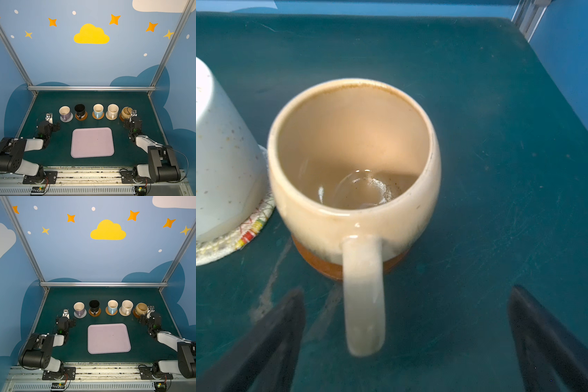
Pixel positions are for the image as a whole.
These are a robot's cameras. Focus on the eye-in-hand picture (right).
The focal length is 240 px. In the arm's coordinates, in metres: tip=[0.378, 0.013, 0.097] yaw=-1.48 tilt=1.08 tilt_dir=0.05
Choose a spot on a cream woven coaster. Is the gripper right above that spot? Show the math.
Cream woven coaster: at (209, 256)
Going straight down, the gripper lands at: (387, 318)
Gap right in the picture ≈ -0.132 m
Gap up in the picture ≈ 0.036 m
Picture right, in the arm's axes = (cos(yaw), sin(yaw)) = (cos(-1.48), sin(-1.48)) = (0.091, -0.996)
Picture up, in the arm's axes = (-sin(yaw), cos(yaw)) = (0.996, 0.091)
Move = gap right × picture right + gap up × picture up = -0.132 × (0.091, -0.996) + 0.036 × (0.996, 0.091) = (0.024, 0.135) m
Goal = tip + move = (0.378, 0.013) + (0.024, 0.135) = (0.402, 0.148) m
Distance to move = √(0.024² + 0.135²) = 0.137 m
Lined up (within 0.02 m)? 0.137 ≥ 0.02, so no
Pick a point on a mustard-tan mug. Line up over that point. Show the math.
Mustard-tan mug: at (318, 227)
Going straight down, the gripper lands at: (387, 318)
Gap right in the picture ≈ -0.036 m
Gap up in the picture ≈ 0.027 m
Picture right, in the arm's axes = (cos(yaw), sin(yaw)) = (cos(-1.48), sin(-1.48)) = (0.091, -0.996)
Picture up, in the arm's axes = (-sin(yaw), cos(yaw)) = (0.996, 0.091)
Move = gap right × picture right + gap up × picture up = -0.036 × (0.091, -0.996) + 0.027 × (0.996, 0.091) = (0.024, 0.038) m
Goal = tip + move = (0.378, 0.013) + (0.024, 0.038) = (0.402, 0.051) m
Distance to move = √(0.024² + 0.038²) = 0.045 m
Lined up already (within 0.02 m)? 0.045 ≥ 0.02, so no
